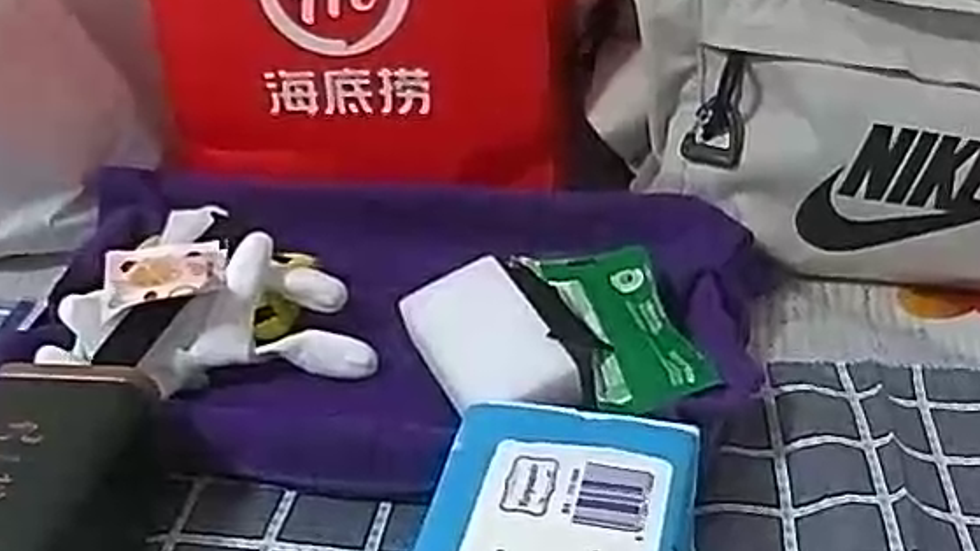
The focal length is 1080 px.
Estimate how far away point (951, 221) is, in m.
0.52
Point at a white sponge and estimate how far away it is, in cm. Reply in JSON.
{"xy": [477, 334], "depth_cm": 46.4}
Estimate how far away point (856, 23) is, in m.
0.51
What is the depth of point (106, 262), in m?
0.56
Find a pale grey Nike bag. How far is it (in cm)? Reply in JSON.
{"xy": [896, 113], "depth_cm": 50.8}
